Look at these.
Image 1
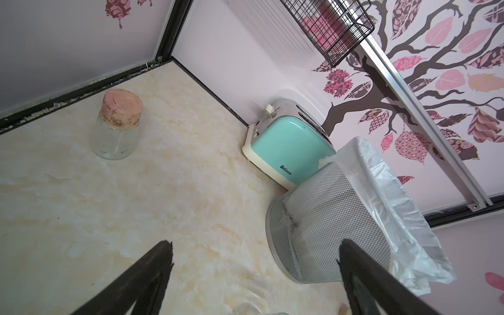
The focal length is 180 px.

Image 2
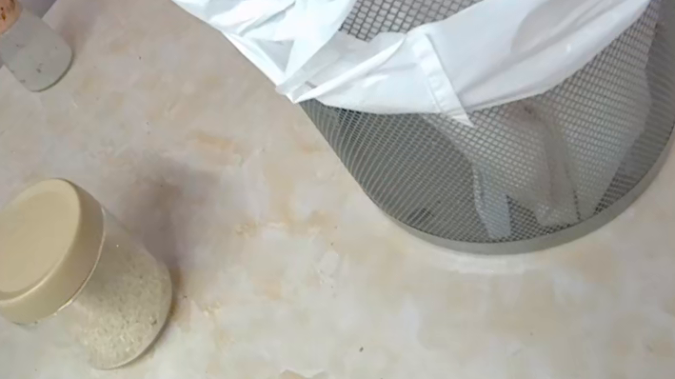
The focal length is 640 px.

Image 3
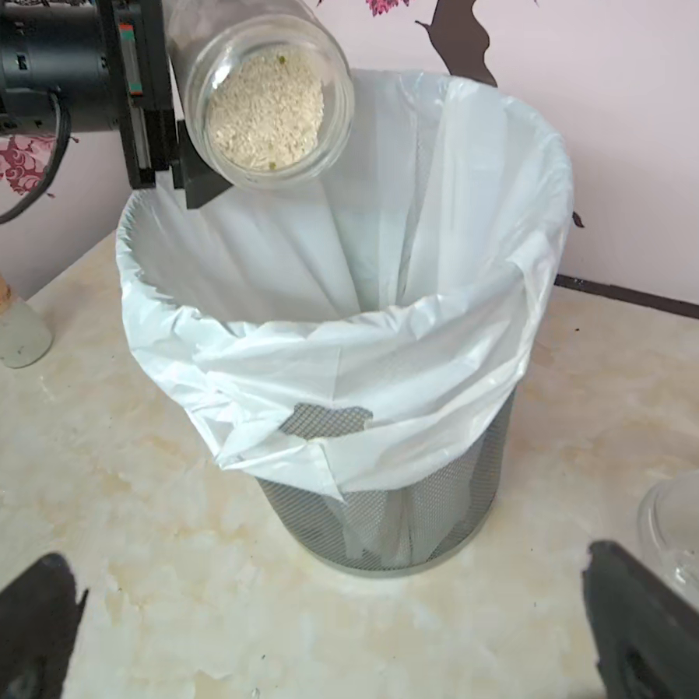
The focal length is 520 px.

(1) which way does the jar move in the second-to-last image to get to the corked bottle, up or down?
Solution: up
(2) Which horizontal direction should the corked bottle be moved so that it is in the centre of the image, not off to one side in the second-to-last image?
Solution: right
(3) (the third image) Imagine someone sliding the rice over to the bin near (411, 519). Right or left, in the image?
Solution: right
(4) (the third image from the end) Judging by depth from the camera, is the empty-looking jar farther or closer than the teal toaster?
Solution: closer
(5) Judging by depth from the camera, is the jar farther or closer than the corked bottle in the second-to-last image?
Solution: closer
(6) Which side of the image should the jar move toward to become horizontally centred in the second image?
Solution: right
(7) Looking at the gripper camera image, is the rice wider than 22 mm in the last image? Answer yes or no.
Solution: yes
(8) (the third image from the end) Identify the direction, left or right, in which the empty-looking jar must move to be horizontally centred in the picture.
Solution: right
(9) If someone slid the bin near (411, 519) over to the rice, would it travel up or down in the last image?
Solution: up
